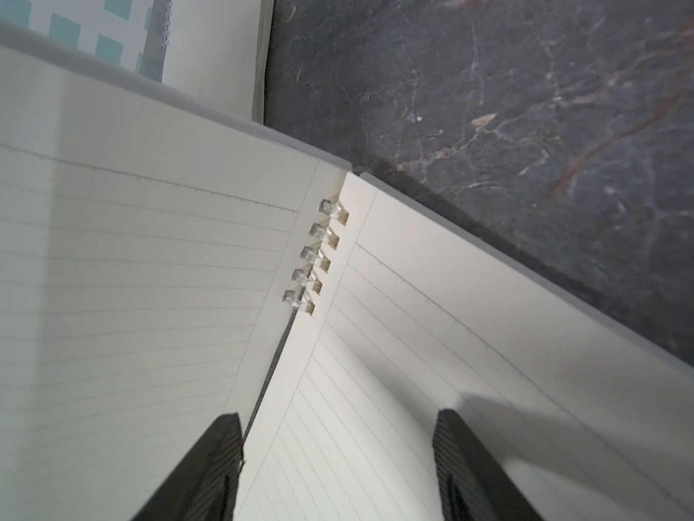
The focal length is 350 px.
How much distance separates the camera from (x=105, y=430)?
124 millimetres

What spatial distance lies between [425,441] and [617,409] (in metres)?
0.051

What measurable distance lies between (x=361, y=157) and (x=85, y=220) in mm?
98

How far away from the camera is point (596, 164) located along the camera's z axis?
3.38 inches

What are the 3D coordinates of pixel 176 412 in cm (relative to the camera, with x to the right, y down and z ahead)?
(-6.9, 5.7, 14.0)

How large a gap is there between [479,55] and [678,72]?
51 mm

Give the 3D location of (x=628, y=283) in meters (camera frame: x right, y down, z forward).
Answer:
(0.063, 0.005, 0.080)

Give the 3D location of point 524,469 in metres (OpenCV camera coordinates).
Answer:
(0.044, 0.048, 0.089)

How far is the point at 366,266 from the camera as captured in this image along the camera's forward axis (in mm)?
127

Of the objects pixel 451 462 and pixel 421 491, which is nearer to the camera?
pixel 451 462

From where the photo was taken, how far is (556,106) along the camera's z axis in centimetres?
9.3

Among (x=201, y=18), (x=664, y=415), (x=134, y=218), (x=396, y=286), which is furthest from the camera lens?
(x=201, y=18)

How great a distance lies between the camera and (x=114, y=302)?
104 mm

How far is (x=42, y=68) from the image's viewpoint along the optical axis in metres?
0.071

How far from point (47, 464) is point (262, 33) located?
0.723ft

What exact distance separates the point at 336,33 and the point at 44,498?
213 millimetres

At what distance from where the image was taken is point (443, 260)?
0.349 feet

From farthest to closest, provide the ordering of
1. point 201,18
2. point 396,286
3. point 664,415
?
point 201,18
point 396,286
point 664,415

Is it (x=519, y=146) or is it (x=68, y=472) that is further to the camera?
(x=68, y=472)

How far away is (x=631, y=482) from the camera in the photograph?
7.5cm

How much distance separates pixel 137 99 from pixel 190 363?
89mm

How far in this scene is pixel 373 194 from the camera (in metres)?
0.125

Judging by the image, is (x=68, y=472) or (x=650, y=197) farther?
(x=68, y=472)
